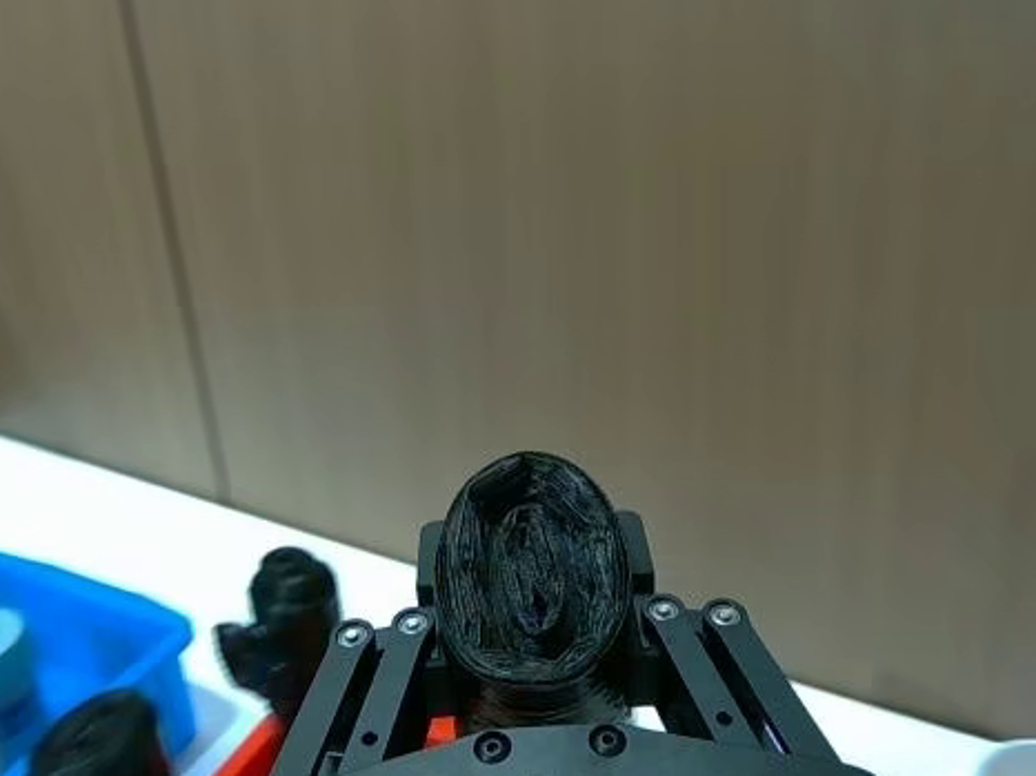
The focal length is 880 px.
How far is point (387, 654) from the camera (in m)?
0.137
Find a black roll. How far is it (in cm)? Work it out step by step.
Location: (532, 561)
Edge pixels: (435, 595), (631, 583)
Size in pixels = sqrt((631 - 435)^2 + (595 - 583)^2) = 196 px
Actual size: about 3.1 cm
Depth = focal length * actual size / size in pixels = 880 * 3.1 / 196 = 13.9 cm
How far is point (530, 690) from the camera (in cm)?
13.1
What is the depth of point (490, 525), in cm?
14.5
